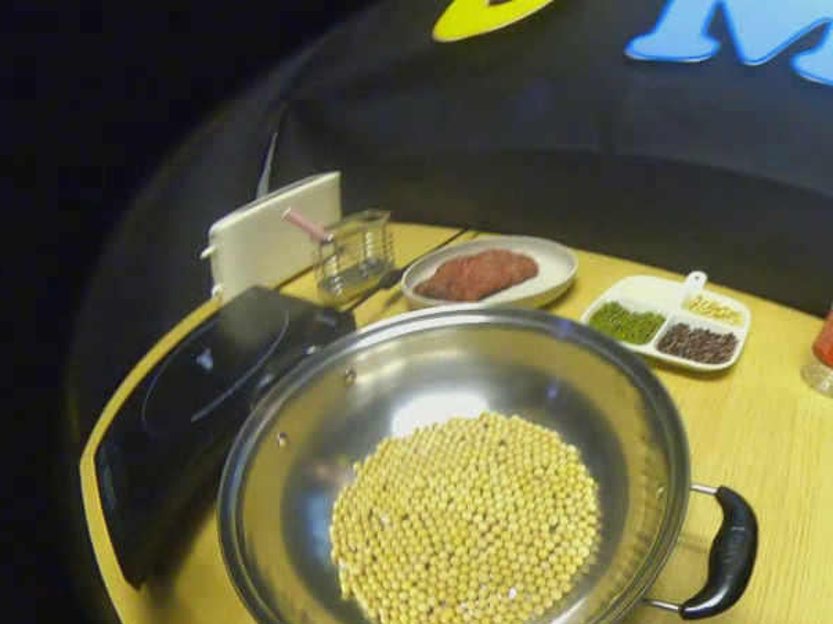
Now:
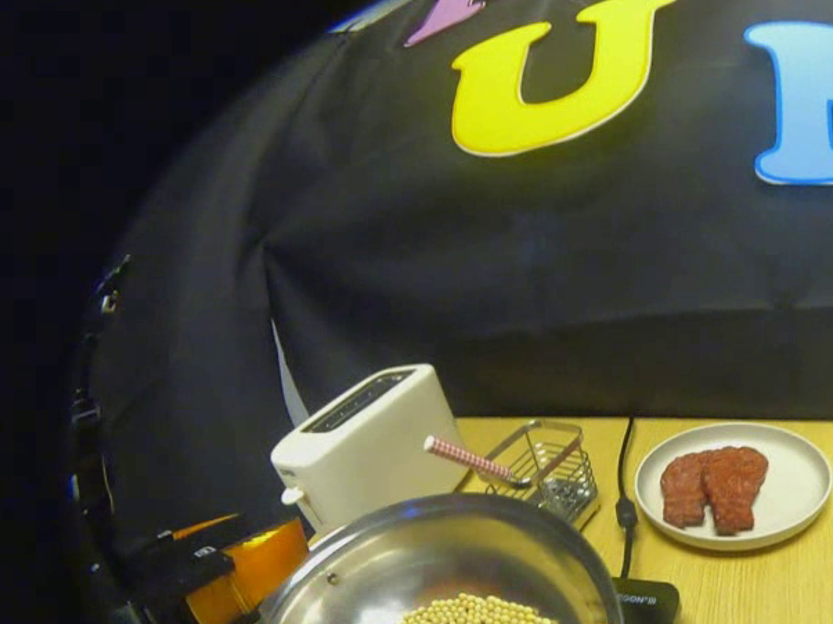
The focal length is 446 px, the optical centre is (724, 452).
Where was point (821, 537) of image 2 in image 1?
hidden
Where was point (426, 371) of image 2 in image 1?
[335, 175]
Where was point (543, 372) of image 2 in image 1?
[428, 193]
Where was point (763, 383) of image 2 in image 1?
[581, 222]
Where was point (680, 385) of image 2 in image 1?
[518, 214]
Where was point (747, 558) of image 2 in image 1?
hidden
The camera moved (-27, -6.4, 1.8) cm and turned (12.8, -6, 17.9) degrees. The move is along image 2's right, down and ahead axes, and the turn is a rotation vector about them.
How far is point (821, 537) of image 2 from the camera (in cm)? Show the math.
Match in image 1: hidden, so can't triangulate
Depth by eye ~ 41.3 cm
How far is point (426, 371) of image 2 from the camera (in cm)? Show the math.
Match in image 1: (335, 175)
Lens distortion: too large to triangulate
Depth by eye ~ 42.2 cm
